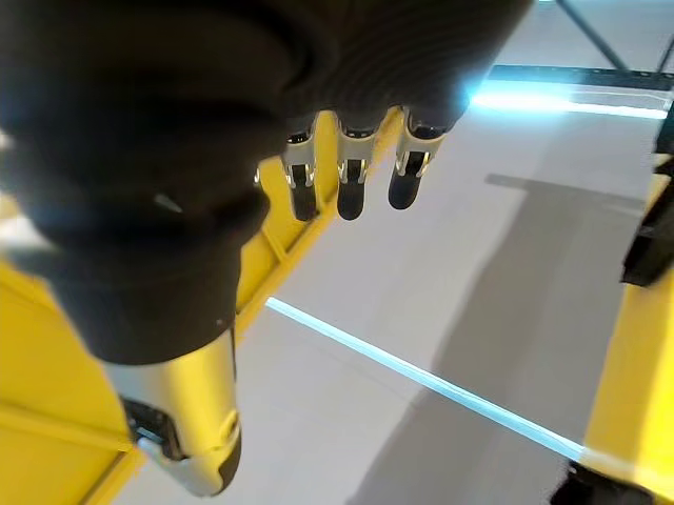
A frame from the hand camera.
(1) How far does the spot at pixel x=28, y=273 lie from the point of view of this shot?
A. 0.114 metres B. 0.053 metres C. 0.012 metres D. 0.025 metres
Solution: B
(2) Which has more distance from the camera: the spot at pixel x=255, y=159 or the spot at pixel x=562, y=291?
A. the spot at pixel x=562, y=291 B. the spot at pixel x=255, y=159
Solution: A
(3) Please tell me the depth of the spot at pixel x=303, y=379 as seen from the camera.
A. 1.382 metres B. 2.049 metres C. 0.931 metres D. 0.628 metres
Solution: C
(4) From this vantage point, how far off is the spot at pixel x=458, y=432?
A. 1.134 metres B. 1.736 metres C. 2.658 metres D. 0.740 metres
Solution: D
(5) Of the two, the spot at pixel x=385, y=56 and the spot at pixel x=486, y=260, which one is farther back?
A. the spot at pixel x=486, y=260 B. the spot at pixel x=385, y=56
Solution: A
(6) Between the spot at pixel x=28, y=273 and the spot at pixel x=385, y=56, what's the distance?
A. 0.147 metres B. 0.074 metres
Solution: B
